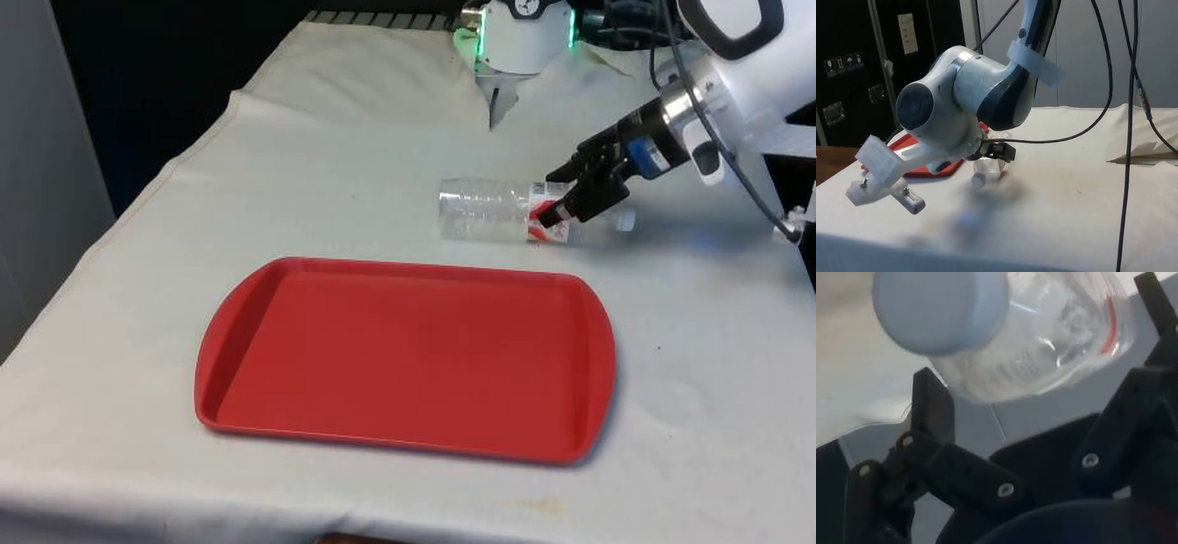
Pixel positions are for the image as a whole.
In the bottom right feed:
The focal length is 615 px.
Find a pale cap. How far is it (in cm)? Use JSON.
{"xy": [939, 291], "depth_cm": 15.2}
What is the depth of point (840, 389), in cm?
46.2
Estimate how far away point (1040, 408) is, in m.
1.31
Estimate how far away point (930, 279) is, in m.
0.15
